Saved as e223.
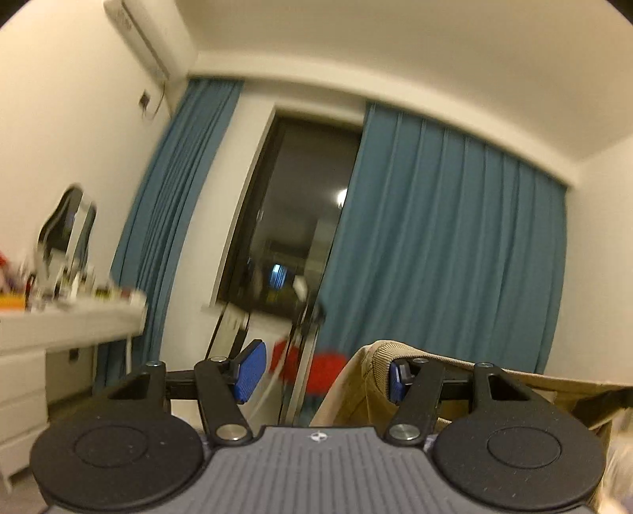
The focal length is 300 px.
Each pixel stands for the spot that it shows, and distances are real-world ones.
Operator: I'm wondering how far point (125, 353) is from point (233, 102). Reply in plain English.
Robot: Between point (233, 102) and point (125, 353), the distance is 1.86 m.
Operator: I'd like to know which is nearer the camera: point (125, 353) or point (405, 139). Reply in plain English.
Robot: In the depth comparison of point (125, 353) and point (405, 139), the closer one is point (125, 353).
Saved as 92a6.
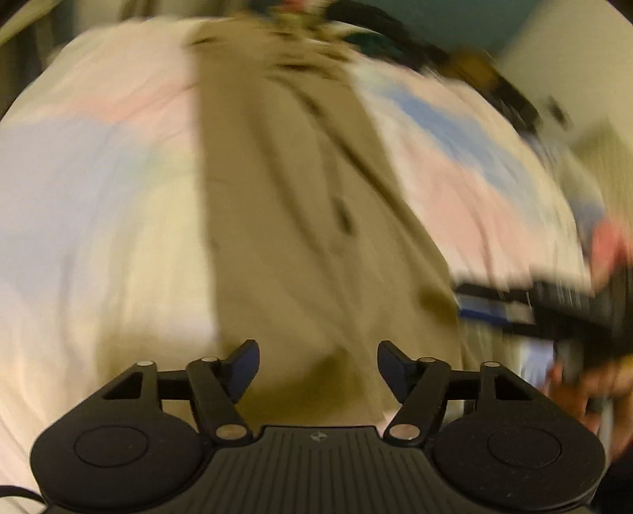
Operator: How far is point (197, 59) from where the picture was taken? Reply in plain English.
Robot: Point (197, 59) is at a depth of 0.33 m.
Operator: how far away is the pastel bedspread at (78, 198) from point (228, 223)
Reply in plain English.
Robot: The distance from point (228, 223) to the pastel bedspread at (78, 198) is 0.15 m.
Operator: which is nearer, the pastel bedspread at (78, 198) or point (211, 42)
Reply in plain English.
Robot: In this photo, of the pastel bedspread at (78, 198) and point (211, 42), the one closer to the camera is the pastel bedspread at (78, 198).
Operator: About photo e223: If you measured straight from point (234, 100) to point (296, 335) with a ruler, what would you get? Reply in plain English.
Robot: Going straight from point (234, 100) to point (296, 335) covers 1.72 m.
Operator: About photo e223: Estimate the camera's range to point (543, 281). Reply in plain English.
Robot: Relative to the camera, point (543, 281) sits at a depth of 1.81 m.
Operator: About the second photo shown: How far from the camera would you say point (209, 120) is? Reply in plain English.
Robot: In camera coordinates, point (209, 120) has a depth of 0.28 m.
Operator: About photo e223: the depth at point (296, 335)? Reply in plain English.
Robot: The distance between the lens and point (296, 335) is 1.25 m.
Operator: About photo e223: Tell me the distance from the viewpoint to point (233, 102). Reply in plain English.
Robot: Looking through the camera, point (233, 102) is about 1.80 m away.
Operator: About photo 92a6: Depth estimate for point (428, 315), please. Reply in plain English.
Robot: The photo places point (428, 315) at a depth of 0.28 m.
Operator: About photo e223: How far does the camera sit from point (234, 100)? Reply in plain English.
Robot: Relative to the camera, point (234, 100) sits at a depth of 1.80 m.
